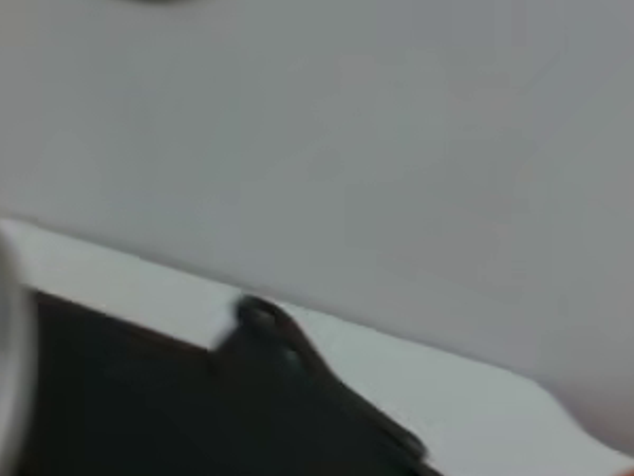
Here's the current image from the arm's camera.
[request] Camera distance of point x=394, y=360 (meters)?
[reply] 0.561
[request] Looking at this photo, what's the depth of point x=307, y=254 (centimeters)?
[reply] 56.7
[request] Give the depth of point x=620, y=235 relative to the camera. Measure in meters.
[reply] 0.456
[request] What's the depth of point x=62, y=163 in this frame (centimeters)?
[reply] 63.8
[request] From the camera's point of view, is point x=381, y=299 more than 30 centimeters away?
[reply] Yep.
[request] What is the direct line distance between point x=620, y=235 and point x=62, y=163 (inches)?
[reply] 11.7
